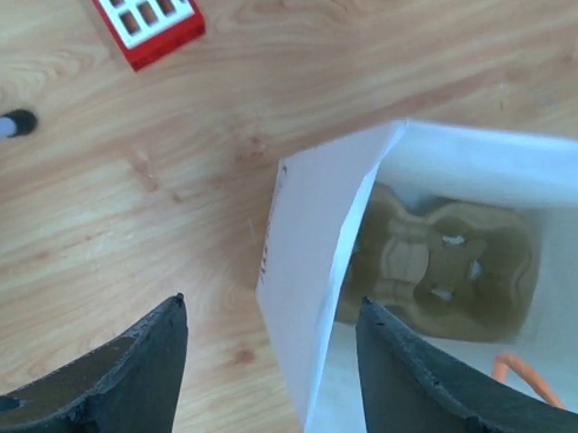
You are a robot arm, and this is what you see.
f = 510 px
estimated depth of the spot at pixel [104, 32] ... 16 in
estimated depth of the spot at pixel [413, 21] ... 17 in
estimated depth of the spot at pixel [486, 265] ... 17 in
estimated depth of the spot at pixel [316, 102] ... 16 in
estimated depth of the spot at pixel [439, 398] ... 3 in
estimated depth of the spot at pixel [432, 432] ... 3 in
